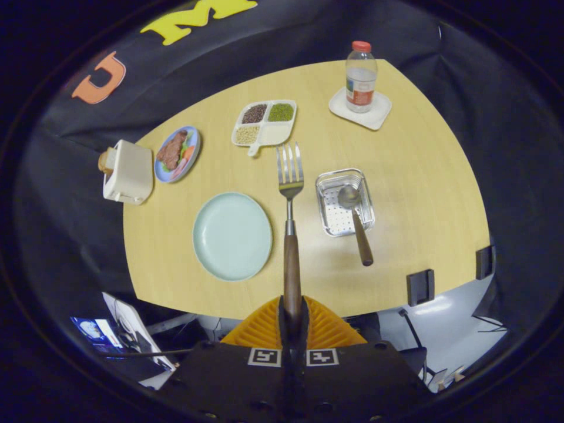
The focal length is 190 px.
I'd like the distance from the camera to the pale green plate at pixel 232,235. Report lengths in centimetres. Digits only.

40.7

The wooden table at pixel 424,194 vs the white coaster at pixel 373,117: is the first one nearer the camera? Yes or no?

Yes.

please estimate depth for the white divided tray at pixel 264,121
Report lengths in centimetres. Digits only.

42.5

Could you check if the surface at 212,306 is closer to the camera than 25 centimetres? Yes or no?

No.

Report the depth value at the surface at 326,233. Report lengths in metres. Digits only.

0.349

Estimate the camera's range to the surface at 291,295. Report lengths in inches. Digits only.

4.8

